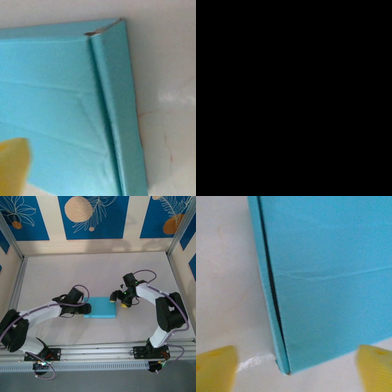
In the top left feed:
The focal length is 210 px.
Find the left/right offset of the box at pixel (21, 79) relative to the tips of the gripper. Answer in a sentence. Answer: Measured left/right from the fingertips, the box at pixel (21, 79) sits 5.4 cm to the left.
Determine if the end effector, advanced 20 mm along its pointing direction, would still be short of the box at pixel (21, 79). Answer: Yes
